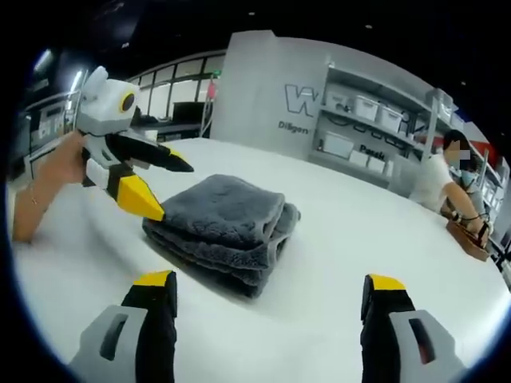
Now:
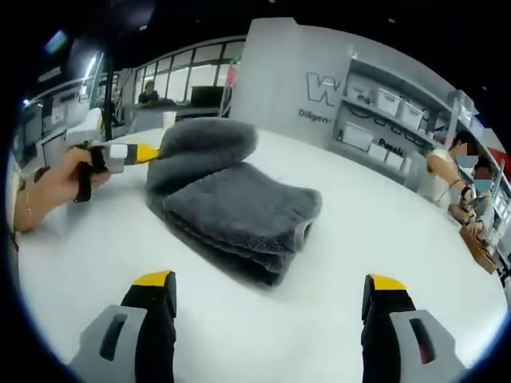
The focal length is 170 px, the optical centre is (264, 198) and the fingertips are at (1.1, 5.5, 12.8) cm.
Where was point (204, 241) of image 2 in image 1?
[187, 259]
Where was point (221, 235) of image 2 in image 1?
[202, 253]
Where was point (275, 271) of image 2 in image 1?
[253, 284]
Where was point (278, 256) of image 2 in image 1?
[254, 270]
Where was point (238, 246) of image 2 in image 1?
[217, 263]
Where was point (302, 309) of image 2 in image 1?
[284, 318]
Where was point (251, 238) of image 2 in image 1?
[228, 255]
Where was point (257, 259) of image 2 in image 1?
[235, 274]
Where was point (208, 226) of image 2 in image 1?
[190, 245]
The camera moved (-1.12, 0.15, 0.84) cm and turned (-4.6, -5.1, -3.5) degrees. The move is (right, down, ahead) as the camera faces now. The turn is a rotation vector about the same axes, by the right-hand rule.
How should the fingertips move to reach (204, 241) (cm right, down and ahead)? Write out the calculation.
Same point in image 1: (187, 259)
Lens distortion: too large to triangulate
Depth ≈ 17.5 cm
Right of the camera ≈ -6.5 cm
Down from the camera ≈ 4.7 cm
Offset = (right, down, depth) - fingertips = (-6.5, 4.7, 17.5) - (1.1, 5.5, 12.8) = (-7.6, -0.8, 4.7) cm
Between the fingers? no
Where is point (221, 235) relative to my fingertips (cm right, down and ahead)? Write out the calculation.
Same point in image 1: (202, 253)
Lens distortion: small
Corrected for the turn = (202, 253) rotated by (4.6, 5.1, 3.5) degrees = (217, 234)
Disparity in x = 217 - 221 = -4 px, too small to triangulate
Depth ≈ 15.6 cm
Right of the camera ≈ -4.1 cm
Down from the camera ≈ 3.5 cm
Offset = (right, down, depth) - fingertips = (-4.1, 3.5, 15.6) - (1.1, 5.5, 12.8) = (-5.2, -2.0, 2.8) cm
Between the fingers? no
